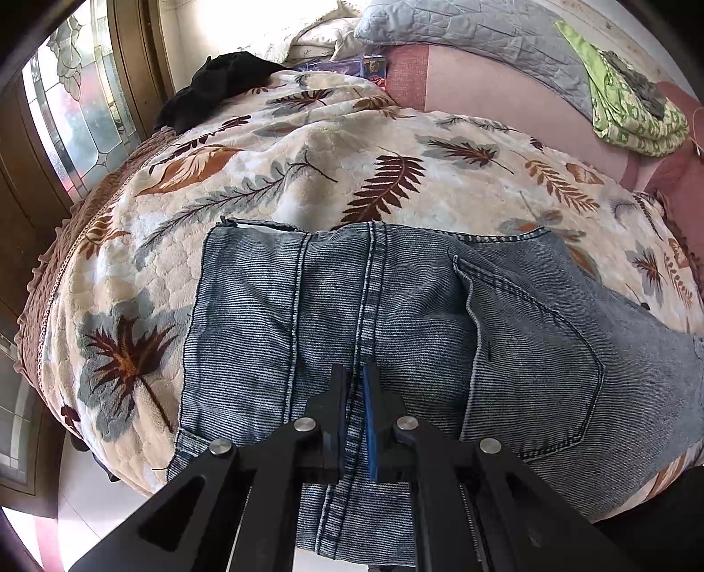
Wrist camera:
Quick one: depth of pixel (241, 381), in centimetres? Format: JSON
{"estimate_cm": 12.3}
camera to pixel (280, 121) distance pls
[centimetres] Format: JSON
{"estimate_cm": 36.0}
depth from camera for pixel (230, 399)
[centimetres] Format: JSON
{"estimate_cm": 12.0}
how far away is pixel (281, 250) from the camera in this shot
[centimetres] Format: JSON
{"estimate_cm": 15.0}
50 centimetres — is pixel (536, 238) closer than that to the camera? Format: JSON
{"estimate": true}
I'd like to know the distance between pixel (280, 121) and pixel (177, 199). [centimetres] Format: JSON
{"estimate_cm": 22.1}
